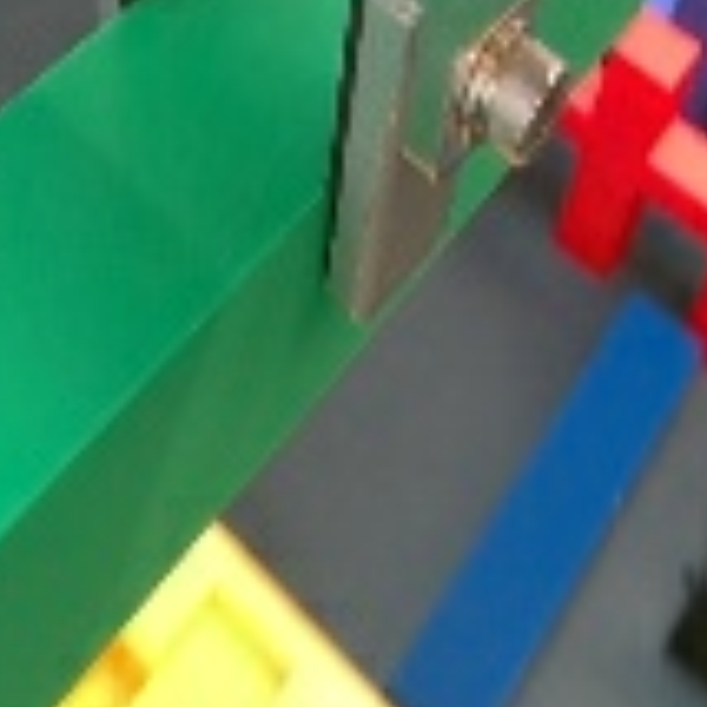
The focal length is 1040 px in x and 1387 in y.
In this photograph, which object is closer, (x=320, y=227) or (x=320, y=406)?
(x=320, y=227)

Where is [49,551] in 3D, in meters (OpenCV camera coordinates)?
(-0.038, 0.019, 0.125)

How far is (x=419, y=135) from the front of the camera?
131 mm

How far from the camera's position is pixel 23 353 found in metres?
0.13

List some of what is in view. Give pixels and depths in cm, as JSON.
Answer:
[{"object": "green bar", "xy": [3, 419], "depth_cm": 12.1}]

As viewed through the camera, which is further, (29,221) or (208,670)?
(208,670)

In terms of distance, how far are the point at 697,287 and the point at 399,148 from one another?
45.7cm

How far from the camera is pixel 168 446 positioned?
14.0 centimetres

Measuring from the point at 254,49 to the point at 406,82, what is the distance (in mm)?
42

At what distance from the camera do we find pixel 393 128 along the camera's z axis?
0.433 ft

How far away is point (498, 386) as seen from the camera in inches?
20.29

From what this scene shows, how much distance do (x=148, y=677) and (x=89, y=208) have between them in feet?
0.86

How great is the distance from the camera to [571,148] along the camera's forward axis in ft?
1.96

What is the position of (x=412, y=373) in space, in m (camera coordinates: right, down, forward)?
(0.027, 0.007, 0.513)

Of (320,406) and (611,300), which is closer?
(320,406)

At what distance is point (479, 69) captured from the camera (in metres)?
0.13

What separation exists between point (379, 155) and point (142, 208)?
1.32 inches

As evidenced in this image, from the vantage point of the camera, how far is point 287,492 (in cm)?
47.3
